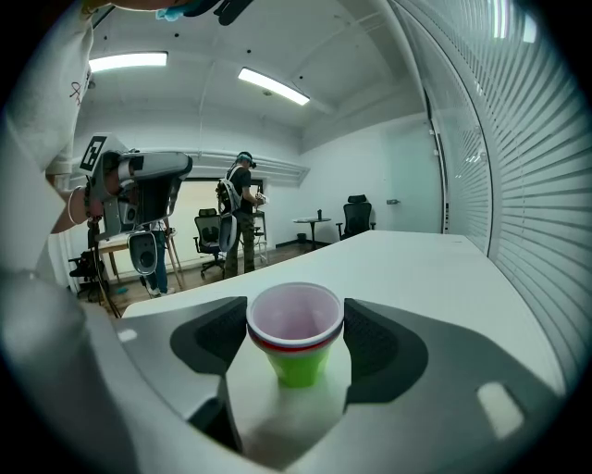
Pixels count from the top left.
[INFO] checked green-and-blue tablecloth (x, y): not in the image
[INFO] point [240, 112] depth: 8 ft
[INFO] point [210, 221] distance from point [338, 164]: 10 ft
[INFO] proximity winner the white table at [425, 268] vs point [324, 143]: the white table at [425, 268]
